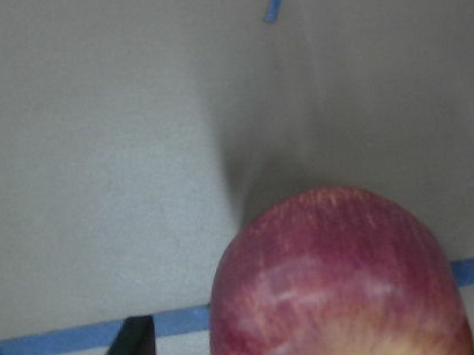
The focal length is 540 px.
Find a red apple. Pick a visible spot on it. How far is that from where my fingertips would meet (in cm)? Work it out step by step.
Where the fingertips would meet: pixel (314, 325), depth ≈ 16.0 cm
Red apple: pixel (338, 313), depth ≈ 12.8 cm
Forward = object depth − fingertip depth = 12.8 − 16.0 = -3.2 cm
Right of the fingertips ≈ 0.3 cm
Down from the fingertips ≈ -1.4 cm
Distance = √(forward² + right² + down²) = √((-3.2)² + 0.3² + (-1.4)²) = 3.5 cm
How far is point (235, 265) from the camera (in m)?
0.146
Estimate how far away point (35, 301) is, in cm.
20.4
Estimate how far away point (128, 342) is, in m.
0.129
